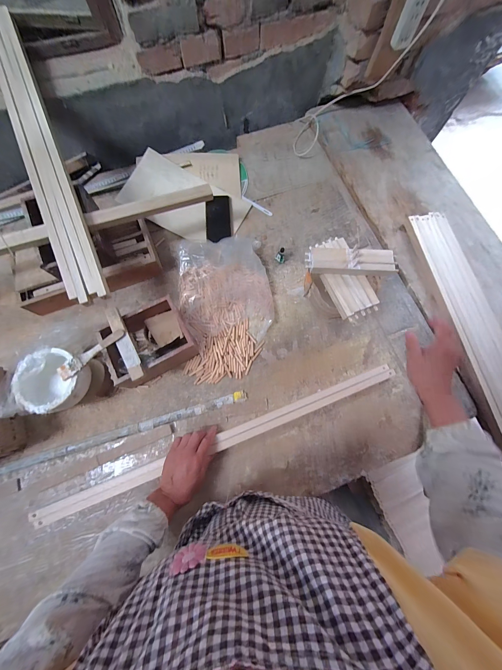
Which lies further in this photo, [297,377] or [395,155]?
[395,155]

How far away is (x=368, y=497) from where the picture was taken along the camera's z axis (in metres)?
1.096

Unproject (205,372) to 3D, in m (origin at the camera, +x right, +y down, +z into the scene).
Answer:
(-0.112, 0.093, 0.590)

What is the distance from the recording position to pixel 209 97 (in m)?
0.729

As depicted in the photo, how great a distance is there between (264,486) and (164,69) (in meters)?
1.075

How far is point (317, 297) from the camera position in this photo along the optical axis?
1.817ft

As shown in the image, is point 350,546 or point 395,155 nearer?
point 350,546

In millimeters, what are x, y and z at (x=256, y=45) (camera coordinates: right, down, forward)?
(15, -801, 663)

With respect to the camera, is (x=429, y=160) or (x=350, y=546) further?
(x=429, y=160)

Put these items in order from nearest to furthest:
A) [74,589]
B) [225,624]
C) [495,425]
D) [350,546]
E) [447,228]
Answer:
[225,624] → [350,546] → [74,589] → [495,425] → [447,228]

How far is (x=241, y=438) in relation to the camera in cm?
54.7

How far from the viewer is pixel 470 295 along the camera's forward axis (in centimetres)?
65.0

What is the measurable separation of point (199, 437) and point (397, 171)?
100.2 cm

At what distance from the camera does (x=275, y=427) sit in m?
0.560

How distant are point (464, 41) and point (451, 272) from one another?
2.391 ft

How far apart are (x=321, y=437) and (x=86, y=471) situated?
1.744 ft

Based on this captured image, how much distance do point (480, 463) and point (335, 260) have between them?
409 mm

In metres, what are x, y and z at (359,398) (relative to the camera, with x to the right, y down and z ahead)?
(0.268, 0.157, 0.593)

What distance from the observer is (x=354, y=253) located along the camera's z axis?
0.508 meters

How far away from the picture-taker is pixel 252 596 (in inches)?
8.11

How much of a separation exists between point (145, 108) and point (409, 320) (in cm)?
96.2

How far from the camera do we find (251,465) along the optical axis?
0.542 meters

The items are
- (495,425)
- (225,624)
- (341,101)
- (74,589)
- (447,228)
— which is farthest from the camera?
(341,101)
